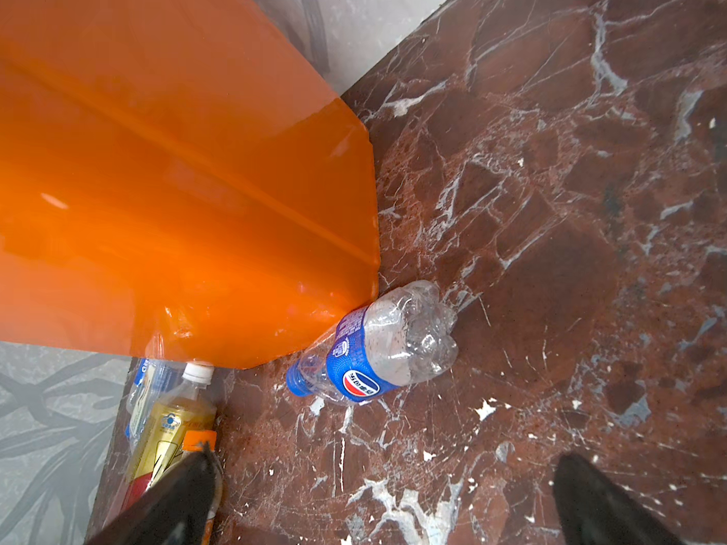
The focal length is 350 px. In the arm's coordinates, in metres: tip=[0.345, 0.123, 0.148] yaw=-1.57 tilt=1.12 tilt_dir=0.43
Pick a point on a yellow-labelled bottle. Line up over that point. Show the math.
Yellow-labelled bottle: at (184, 412)
Spot straight below the gripper: (542, 467)
Offset right in the picture ≈ -0.349 m
Offset up in the picture ≈ 0.051 m
Picture right, in the arm's axes = (cos(yaw), sin(yaw)) = (cos(-1.57), sin(-1.57)) = (0.001, -1.000)
Picture up, in the arm's axes = (-sin(yaw), cos(yaw)) = (1.000, 0.001)
Move = offset right × picture right + offset up × picture up = -0.349 × (0.001, -1.000) + 0.051 × (1.000, 0.001) = (0.051, 0.349) m
Target = tip + move = (0.345, 0.123) + (0.051, 0.349) = (0.396, 0.472) m
Length of the move = √(0.051² + 0.349²) = 0.353 m
Lined up before moving (within 0.02 m)? 0.353 ≥ 0.02, so no
